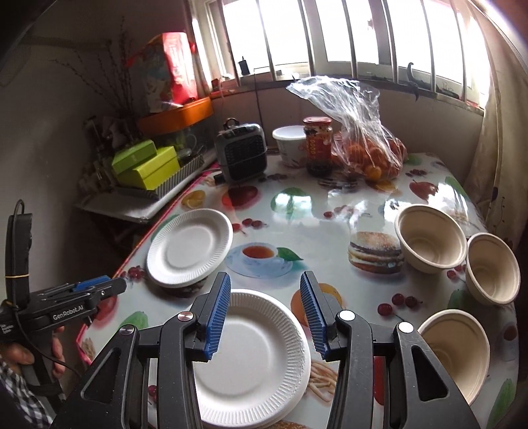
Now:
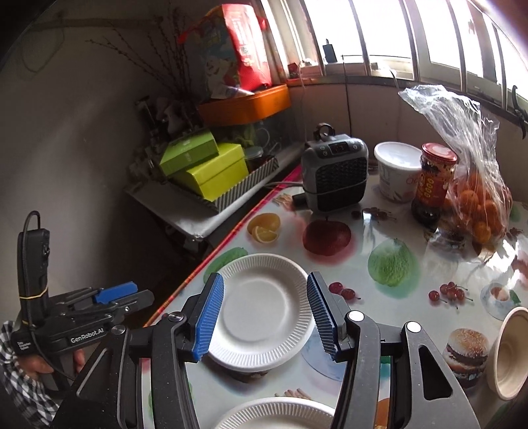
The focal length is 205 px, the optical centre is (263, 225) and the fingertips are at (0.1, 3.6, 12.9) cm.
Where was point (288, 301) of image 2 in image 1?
[213, 234]
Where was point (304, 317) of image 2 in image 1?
[223, 241]
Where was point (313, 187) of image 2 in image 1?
[225, 161]
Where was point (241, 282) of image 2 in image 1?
[177, 233]
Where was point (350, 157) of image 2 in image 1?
[248, 136]
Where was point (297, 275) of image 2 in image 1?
[219, 217]
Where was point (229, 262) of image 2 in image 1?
[169, 222]
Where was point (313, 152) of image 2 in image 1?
[221, 136]
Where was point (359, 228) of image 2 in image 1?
[264, 187]
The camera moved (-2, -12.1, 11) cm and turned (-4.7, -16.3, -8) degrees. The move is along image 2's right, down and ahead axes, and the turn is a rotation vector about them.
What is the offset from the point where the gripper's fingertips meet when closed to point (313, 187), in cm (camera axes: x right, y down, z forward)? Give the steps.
Same point in image 1: (225, 161)
Lens distortion: too large to triangulate
Depth by eye ~ 31.9 cm
Right of the camera ~ 8.1 cm
Down from the camera ~ -6.1 cm
From the fingertips = (right, down, depth) - fingertips = (8.1, -6.1, 31.9) - (0.1, 3.6, 12.9) = (8.0, -9.7, 19.0) cm
Would the fingertips close on that exact spot? no
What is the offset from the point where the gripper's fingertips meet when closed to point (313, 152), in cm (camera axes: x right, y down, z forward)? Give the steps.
Same point in image 1: (221, 136)
Lens distortion: too large to triangulate
Depth by eye ~ 28.6 cm
Right of the camera ~ 7.4 cm
Down from the camera ~ -10.9 cm
From the fingertips = (right, down, depth) - fingertips = (7.4, -10.9, 28.6) - (0.1, 3.6, 12.9) = (7.3, -14.5, 15.7) cm
Would the fingertips close on that exact spot? no
